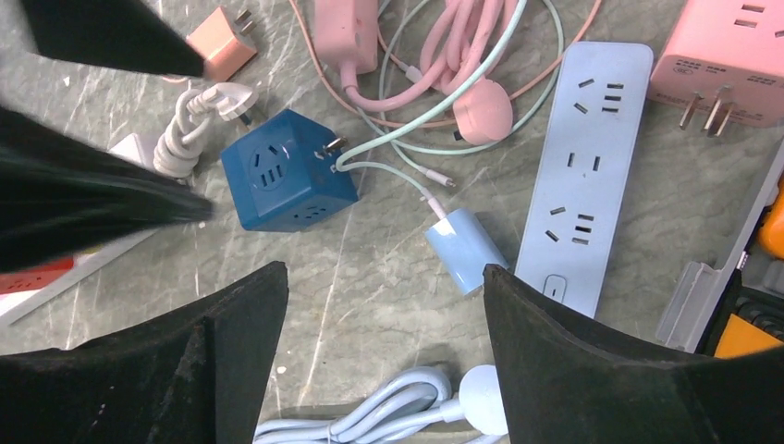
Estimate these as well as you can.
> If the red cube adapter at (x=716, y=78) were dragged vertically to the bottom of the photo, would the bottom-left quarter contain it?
No
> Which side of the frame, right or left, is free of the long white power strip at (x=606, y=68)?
Left
